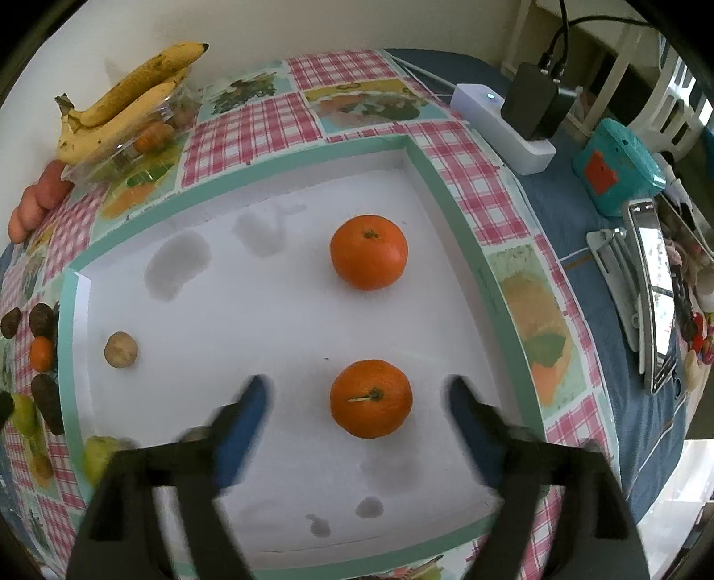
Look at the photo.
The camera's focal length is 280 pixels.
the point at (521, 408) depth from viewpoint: 4.6 in
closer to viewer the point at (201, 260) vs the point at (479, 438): the point at (479, 438)
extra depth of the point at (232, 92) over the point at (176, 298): 3.5 in
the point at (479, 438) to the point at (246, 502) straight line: 5.1 in
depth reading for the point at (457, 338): 5.6 in
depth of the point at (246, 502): 4.6 in
